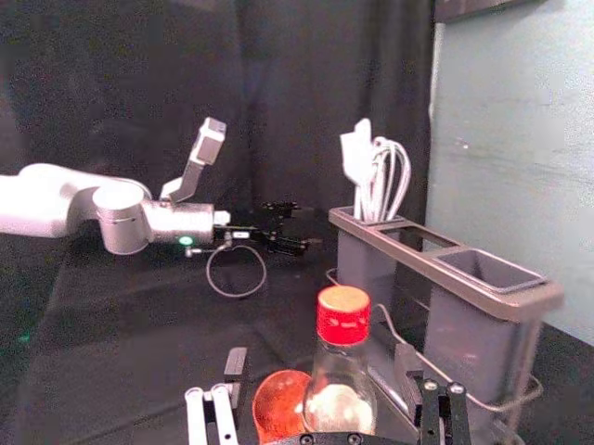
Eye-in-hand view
Check whether the camera can see a red-capped bottle. True or false?
Answer:
true
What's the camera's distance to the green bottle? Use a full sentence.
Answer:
I can't answer that: there isn't a green bottle in the photo.
